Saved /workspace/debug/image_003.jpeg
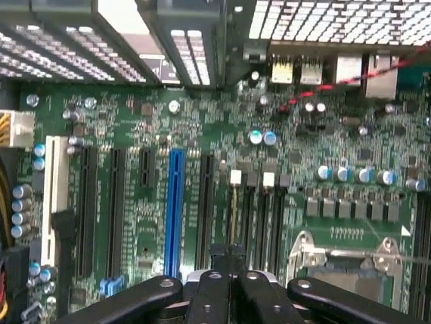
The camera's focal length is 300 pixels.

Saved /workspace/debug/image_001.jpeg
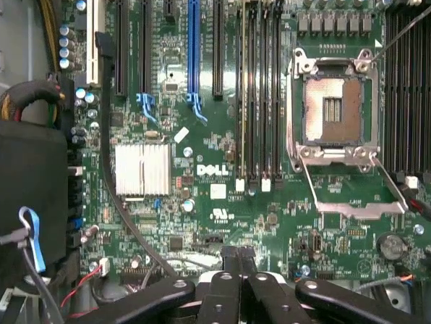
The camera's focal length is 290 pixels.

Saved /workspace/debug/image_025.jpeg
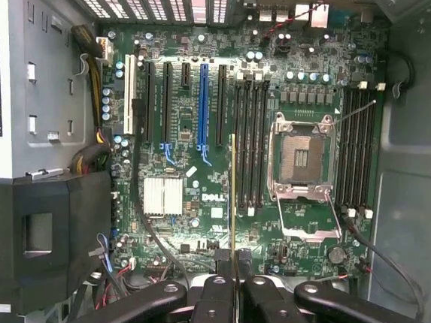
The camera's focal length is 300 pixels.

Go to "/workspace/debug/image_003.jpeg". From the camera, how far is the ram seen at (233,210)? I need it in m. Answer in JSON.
{"estimate_m": 0.198}

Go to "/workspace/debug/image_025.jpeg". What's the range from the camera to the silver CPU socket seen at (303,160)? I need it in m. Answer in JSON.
{"estimate_m": 0.343}

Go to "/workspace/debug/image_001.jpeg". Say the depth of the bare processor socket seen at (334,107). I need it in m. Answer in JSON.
{"estimate_m": 0.237}

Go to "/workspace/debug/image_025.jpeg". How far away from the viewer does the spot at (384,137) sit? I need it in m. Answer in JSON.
{"estimate_m": 0.341}

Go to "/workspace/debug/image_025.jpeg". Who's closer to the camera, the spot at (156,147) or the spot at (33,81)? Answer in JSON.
{"estimate": "spot at (33,81)"}

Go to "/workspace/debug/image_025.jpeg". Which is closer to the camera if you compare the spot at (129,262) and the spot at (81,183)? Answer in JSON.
{"estimate": "spot at (81,183)"}

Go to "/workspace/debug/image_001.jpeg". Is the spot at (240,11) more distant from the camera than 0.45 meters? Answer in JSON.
{"estimate": false}

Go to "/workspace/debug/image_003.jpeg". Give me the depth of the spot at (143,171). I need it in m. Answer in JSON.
{"estimate_m": 0.195}

